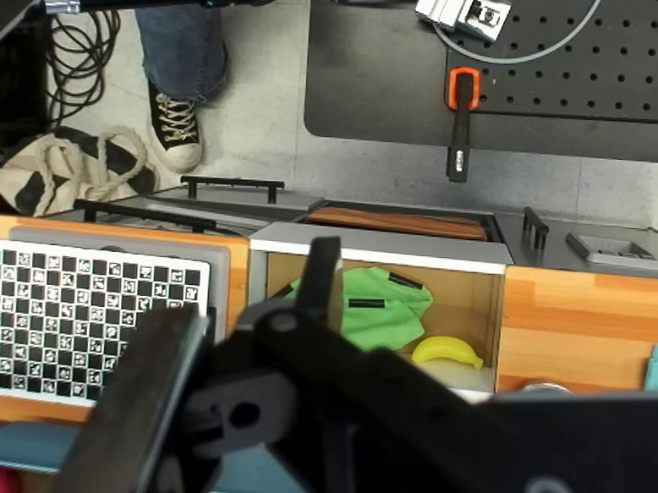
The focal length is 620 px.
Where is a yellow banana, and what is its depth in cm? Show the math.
Pixel: (446, 347)
Opposite edges: (415, 347), (476, 354)
Size in pixels = √((476 - 415)² + (354 - 347)²) = 61 px
Physical size ≈ 8.5 cm
Depth = focal length · physical size / size in pixels = 620 · 8.5 / 61 = 86.4 cm
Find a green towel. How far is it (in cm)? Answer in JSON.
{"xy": [386, 299], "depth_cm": 85.4}
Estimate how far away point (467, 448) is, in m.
0.075
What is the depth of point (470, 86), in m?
0.586
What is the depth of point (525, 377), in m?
0.763
